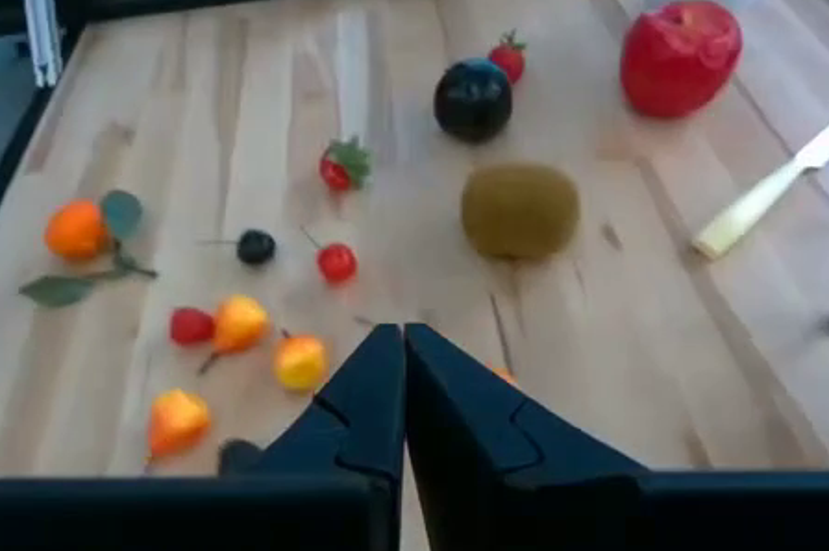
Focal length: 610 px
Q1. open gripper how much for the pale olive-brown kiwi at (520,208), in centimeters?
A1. 6.8 centimeters or so.

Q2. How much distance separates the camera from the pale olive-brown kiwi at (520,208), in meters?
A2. Approximately 0.354 meters.

